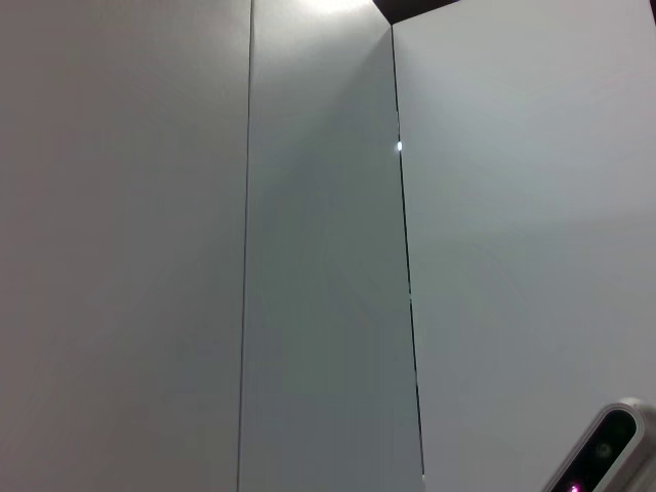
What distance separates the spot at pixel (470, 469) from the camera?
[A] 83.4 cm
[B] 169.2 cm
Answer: A
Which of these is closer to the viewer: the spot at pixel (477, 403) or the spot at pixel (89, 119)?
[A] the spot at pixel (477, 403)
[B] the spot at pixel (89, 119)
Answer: B
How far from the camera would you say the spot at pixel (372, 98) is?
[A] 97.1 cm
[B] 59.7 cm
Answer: A
